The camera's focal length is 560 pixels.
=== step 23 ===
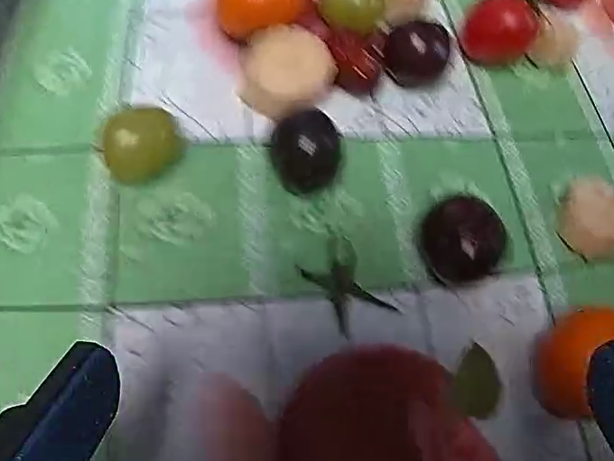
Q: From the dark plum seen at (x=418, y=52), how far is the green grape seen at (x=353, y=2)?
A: 3.5 cm
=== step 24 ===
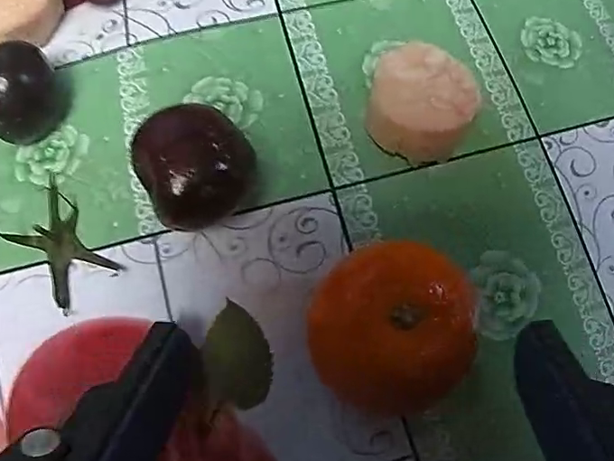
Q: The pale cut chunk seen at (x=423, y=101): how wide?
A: 2.8 cm
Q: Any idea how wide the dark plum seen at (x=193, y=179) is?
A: 2.5 cm
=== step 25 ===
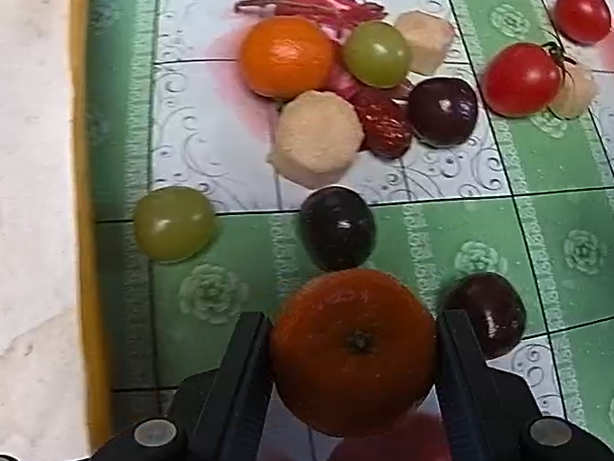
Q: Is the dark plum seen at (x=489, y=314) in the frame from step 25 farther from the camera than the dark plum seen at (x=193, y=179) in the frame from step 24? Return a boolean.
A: true
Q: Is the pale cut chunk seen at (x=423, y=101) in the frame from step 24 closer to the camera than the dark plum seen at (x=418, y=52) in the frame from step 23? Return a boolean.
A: true
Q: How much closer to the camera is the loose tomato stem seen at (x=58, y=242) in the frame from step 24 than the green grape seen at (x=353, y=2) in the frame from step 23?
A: 8.8 cm
